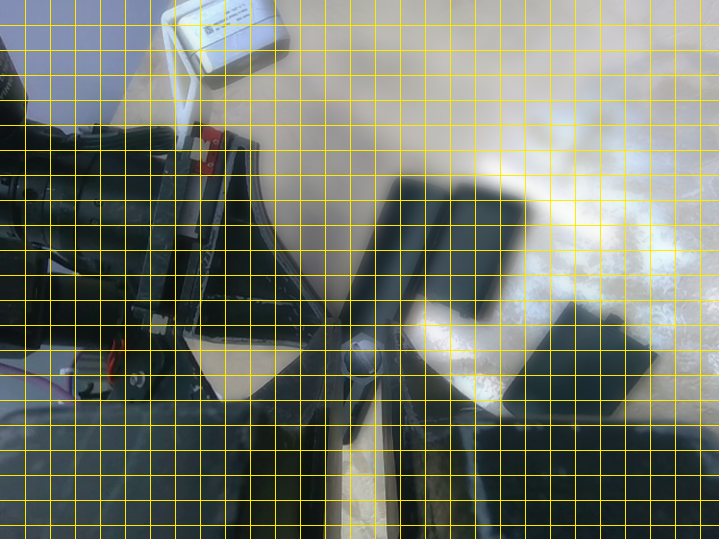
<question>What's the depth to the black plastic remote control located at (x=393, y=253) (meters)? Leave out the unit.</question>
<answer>0.246</answer>
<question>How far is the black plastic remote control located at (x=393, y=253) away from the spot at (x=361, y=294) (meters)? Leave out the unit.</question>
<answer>0.030</answer>
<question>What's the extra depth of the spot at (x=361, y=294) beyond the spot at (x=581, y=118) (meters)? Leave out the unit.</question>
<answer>0.046</answer>
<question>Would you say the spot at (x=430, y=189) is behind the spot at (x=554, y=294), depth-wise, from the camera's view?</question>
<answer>yes</answer>
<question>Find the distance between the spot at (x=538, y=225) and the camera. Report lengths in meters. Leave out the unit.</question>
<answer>0.209</answer>
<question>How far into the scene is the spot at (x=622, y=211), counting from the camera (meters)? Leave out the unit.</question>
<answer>0.189</answer>
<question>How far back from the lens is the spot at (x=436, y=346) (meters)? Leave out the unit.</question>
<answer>0.228</answer>
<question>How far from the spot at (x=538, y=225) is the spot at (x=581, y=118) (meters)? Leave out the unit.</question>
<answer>0.054</answer>
